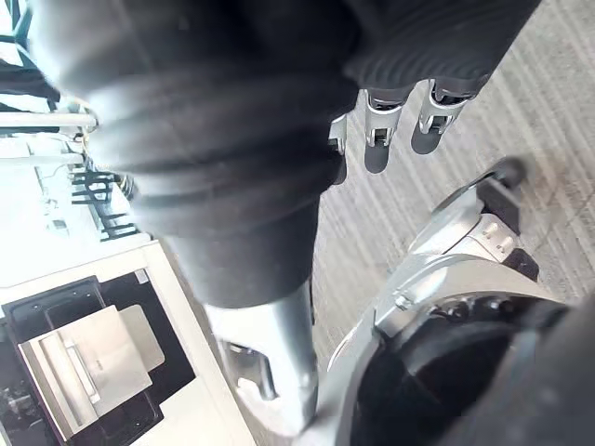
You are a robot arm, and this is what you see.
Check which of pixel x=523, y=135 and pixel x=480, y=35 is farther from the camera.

Pixel x=523, y=135.

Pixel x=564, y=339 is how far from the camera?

2.7 inches.

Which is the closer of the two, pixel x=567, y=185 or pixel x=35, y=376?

Pixel x=567, y=185.

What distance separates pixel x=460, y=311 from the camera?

5.8 inches.

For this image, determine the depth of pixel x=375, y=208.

26.6 inches.

